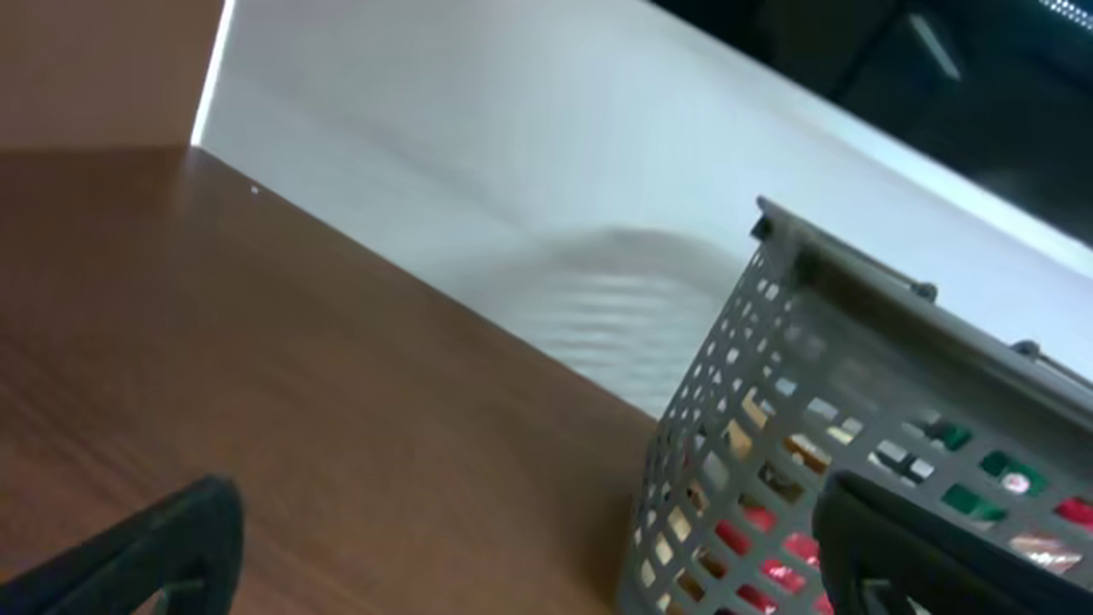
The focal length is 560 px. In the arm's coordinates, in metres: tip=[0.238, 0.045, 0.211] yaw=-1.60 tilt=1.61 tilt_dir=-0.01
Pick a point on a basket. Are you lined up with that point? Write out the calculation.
Basket: at (844, 378)
Where the gripper would land, going straight down: below the picture
Gap right in the picture ≈ 0.156 m
Gap up in the picture ≈ 0.152 m
Picture right, in the arm's axes = (cos(yaw), sin(yaw)) = (cos(-1.60), sin(-1.60)) = (-0.029, -1.000)
Picture up, in the arm's axes = (-sin(yaw), cos(yaw)) = (1.000, -0.029)
Move = gap right · picture right + gap up · picture up = 0.156 · (-0.029, -1.000) + 0.152 · (1.000, -0.029) = (0.147, -0.160) m
Goal = tip + move = (0.238, 0.045) + (0.147, -0.160) = (0.385, -0.115) m
Length of the move = √(0.147² + (-0.160)²) = 0.217 m
Lined up (within 0.02 m)? 0.217 ≥ 0.02, so no
